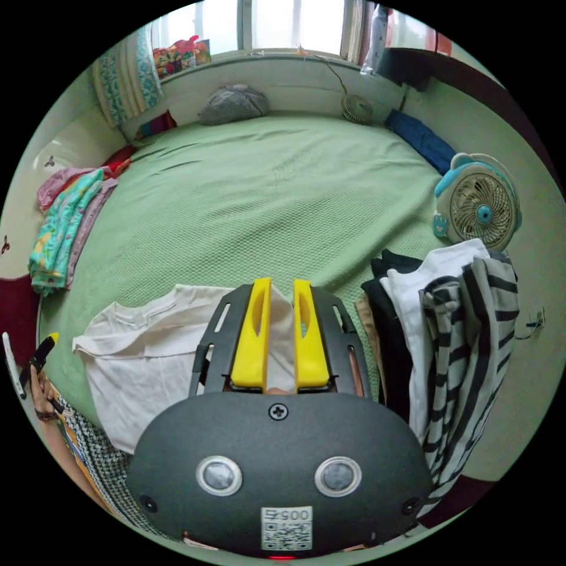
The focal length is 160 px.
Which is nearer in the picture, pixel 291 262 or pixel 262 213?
pixel 291 262

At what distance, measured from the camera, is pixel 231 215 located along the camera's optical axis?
0.313 meters

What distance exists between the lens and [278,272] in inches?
10.66

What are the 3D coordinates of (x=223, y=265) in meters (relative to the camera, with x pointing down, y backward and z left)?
(-0.037, -0.274, 0.107)

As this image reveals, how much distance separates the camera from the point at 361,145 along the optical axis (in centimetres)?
48.0

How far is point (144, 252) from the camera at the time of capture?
28.0 centimetres

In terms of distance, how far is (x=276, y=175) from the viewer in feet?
1.217

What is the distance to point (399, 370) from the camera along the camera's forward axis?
148 millimetres

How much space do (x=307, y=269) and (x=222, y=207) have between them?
230mm

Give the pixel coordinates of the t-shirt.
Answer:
(141, 354)

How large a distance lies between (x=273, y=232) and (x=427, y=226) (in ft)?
1.302

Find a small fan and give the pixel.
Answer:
(480, 206)

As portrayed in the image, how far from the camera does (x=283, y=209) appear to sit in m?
0.314

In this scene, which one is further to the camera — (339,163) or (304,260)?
(339,163)

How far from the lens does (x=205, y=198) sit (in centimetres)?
33.7

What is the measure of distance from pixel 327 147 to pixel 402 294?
0.591 meters

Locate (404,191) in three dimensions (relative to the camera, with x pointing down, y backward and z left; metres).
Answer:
(-0.279, -0.367, -0.354)

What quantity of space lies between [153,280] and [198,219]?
0.517ft

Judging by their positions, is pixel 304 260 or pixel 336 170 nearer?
pixel 304 260
